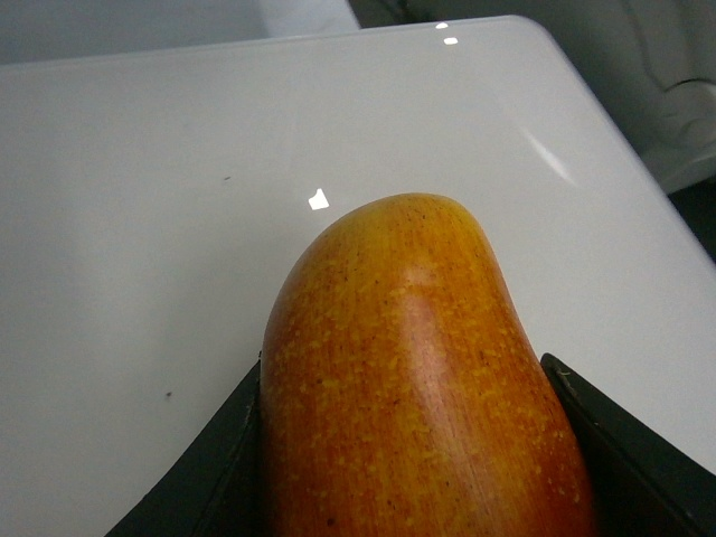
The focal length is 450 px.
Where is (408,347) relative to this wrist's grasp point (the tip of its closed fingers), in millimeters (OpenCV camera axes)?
(-3, -12, -32)

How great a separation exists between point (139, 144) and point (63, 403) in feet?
0.29

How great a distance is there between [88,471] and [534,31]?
0.26 meters

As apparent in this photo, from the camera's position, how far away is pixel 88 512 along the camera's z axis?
0.357ft

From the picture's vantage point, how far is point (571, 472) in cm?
7.2

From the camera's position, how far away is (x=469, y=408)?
0.07m

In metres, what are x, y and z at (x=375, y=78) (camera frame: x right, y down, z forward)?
(0.003, -0.086, 0.195)

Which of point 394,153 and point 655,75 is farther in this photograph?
point 655,75

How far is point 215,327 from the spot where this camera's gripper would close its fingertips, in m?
0.06

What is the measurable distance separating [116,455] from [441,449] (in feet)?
0.31

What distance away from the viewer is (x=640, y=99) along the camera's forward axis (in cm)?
21.8

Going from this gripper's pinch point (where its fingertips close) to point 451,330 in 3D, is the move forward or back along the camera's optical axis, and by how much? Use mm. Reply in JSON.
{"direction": "back", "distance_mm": 29}

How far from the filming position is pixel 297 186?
0.529 feet

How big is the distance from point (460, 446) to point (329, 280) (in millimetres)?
34

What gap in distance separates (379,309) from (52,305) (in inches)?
4.22

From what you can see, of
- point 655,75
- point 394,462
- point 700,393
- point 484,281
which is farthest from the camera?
point 655,75

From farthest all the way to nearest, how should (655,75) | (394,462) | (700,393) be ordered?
(655,75) > (700,393) > (394,462)

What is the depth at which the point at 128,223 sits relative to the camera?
0.14m

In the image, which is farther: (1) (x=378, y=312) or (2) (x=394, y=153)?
(2) (x=394, y=153)

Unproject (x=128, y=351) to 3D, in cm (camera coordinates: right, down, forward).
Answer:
(-6.8, 2.1, 12.6)

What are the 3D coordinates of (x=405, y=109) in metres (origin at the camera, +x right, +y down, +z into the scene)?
(0.016, -0.072, 0.191)

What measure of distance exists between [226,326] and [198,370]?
0.01 m

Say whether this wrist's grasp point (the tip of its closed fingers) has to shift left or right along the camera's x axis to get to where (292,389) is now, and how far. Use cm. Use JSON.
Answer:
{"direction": "left", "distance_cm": 2.1}

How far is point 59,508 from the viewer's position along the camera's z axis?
108 mm

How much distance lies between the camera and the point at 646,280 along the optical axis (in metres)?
0.18

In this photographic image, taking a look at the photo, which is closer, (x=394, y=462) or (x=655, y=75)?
(x=394, y=462)

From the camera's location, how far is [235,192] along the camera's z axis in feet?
0.51
